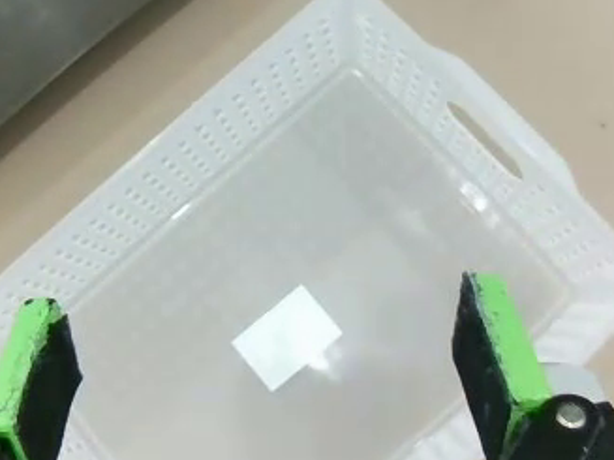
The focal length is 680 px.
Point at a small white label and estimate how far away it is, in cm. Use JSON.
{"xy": [291, 337], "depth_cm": 36.4}
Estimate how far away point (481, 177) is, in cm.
35.4
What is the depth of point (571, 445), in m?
0.081
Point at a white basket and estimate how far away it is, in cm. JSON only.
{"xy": [323, 173], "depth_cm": 38.6}
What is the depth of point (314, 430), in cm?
34.8
